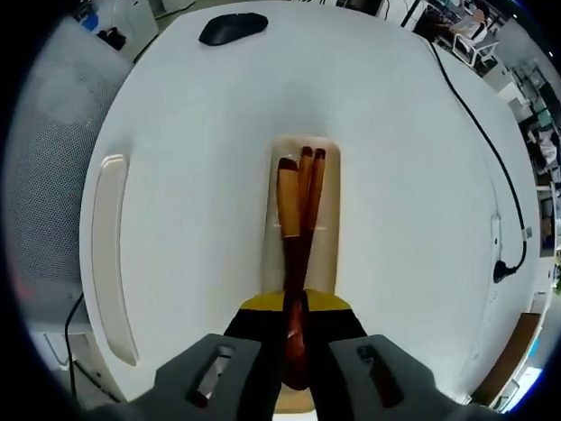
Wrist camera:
Of the two, the spot at pixel x=297, y=88 and the spot at pixel x=331, y=183, which one is farther back? Return JSON.
Answer:
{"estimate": "spot at pixel x=297, y=88"}
How far is the cutlery case @ x=327, y=239 located from the spot at pixel x=290, y=160? (Unit: millimeters) A rough figure will do. Return JSON.
Answer:
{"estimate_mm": 62}
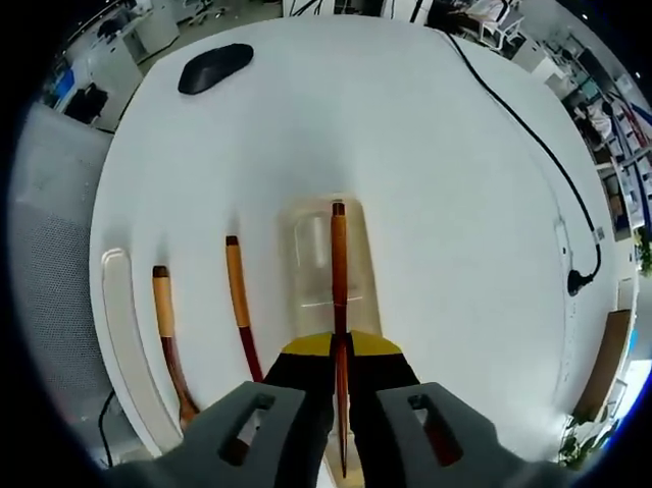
Of the two, the translucent cutlery case @ x=307, y=259 and the spot at pixel x=496, y=147, which one is farther back? Return JSON.
Answer:
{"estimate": "spot at pixel x=496, y=147"}
How far is the spot at pixel x=467, y=139 located from the wooden spoon @ x=160, y=307? (Unit: millimeters) A rough figure will do. Return JSON.
Answer:
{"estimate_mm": 327}
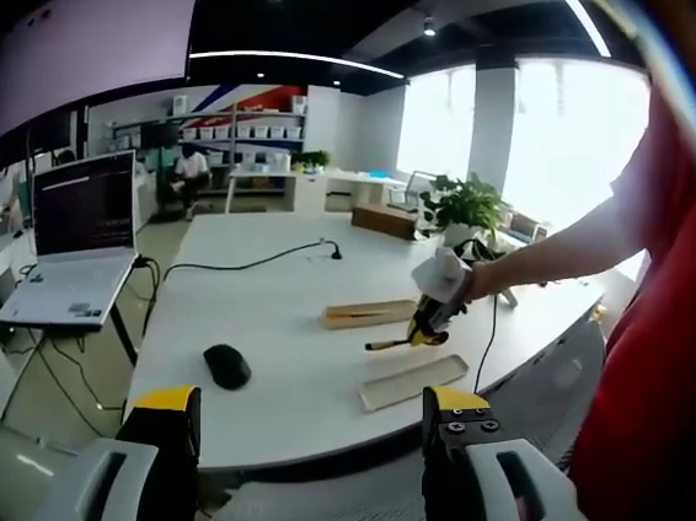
Of the two, the utensil @ x=387, y=344 and the potted plant @ x=464, y=207, which one is farther back? Return JSON.
Answer:
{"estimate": "potted plant"}
How far is the spot at pixel x=240, y=311 located from the potted plant @ x=464, y=207? (Unit: millimeters) A rough figure will do. Return JSON.
Answer:
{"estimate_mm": 1023}
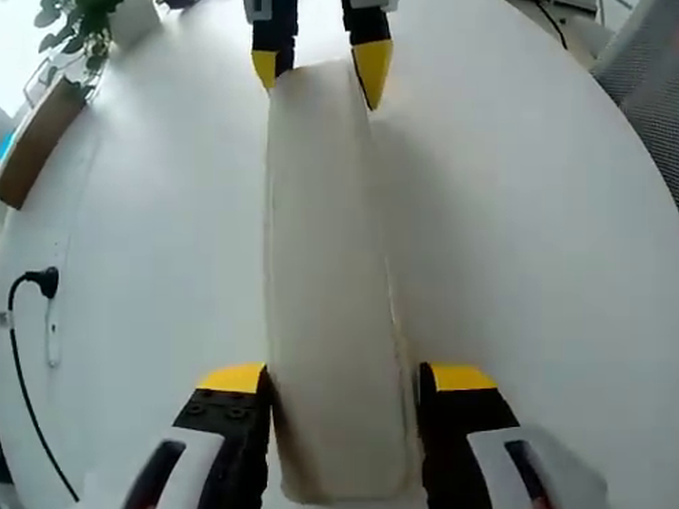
Of the two, the long cream cutlery case @ x=333, y=272 and the spot at pixel x=463, y=226, which one is farther back? Return JSON.
Answer:
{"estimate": "spot at pixel x=463, y=226"}
How far is the white round table @ x=545, y=216 located from the long cream cutlery case @ x=333, y=272? (Unit: millimeters) A rough figure will do. Return JSON.
Answer:
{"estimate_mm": 125}
